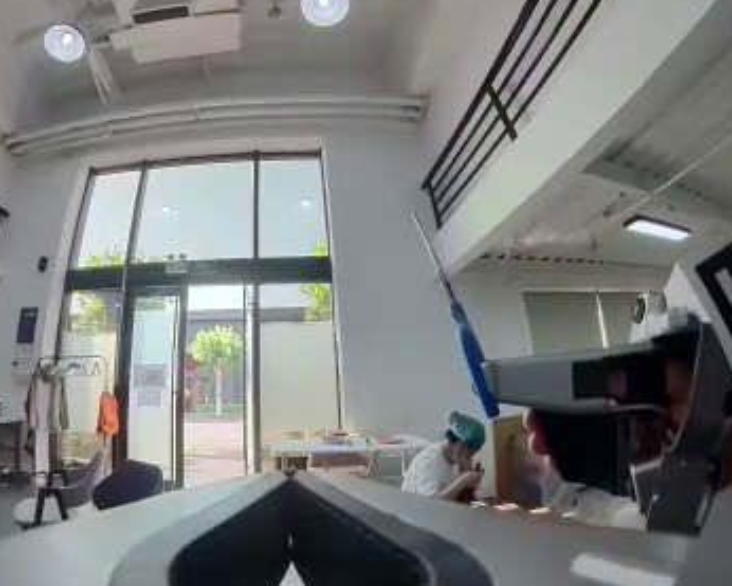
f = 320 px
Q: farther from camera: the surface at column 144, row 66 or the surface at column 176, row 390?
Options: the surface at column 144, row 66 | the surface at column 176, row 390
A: the surface at column 144, row 66
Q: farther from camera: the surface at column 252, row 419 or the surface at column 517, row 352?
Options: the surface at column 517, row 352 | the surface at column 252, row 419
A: the surface at column 517, row 352
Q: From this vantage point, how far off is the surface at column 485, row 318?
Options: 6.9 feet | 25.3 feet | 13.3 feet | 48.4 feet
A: 13.3 feet
